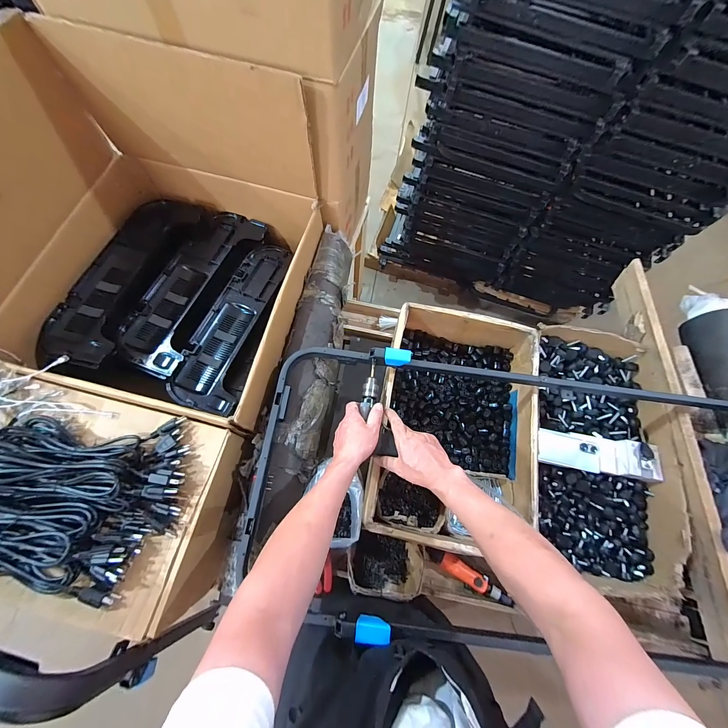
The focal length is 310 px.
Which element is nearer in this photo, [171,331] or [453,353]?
[171,331]

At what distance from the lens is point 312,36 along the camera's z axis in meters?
0.49

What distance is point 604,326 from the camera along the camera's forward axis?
152.3cm

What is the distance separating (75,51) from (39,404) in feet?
2.18

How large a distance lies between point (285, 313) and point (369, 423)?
1.064 feet

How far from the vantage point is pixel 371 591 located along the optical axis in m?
0.67

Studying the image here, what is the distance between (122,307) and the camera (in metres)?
0.74

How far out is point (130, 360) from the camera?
704 mm

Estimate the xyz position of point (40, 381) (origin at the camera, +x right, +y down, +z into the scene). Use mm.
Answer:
(-627, 35, 609)

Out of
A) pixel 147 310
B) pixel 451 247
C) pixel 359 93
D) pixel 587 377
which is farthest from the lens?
pixel 451 247

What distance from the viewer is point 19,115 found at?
23.28 inches

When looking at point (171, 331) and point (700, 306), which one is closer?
point (171, 331)

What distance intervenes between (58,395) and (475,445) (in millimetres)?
912

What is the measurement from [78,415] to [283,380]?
391 mm

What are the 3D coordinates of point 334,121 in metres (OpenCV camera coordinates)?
(-0.059, -0.476, 0.615)

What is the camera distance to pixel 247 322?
0.81 meters

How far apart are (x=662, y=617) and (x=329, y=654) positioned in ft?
2.81

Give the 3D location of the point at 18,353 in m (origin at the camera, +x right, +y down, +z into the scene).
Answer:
(-0.774, -0.025, 0.702)

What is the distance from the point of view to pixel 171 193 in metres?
0.89

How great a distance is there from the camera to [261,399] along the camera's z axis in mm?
677

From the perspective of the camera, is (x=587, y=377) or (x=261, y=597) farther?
(x=587, y=377)

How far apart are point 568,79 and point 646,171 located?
84.0cm

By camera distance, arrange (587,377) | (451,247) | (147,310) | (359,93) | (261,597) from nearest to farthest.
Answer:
(261,597)
(359,93)
(147,310)
(587,377)
(451,247)
